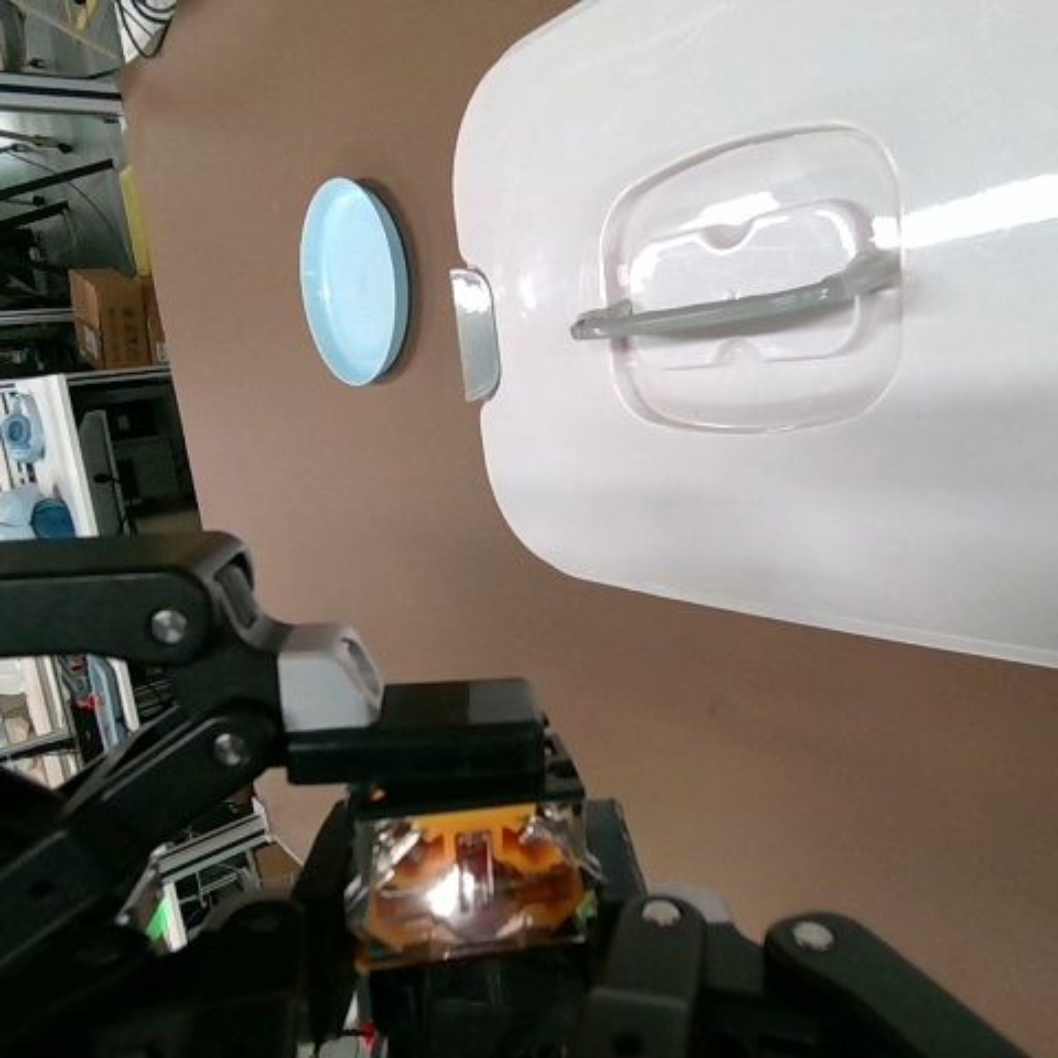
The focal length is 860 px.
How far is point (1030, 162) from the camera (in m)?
0.219
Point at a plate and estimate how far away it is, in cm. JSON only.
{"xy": [349, 247], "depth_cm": 79.0}
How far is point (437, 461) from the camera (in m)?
0.770
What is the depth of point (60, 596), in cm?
10.9
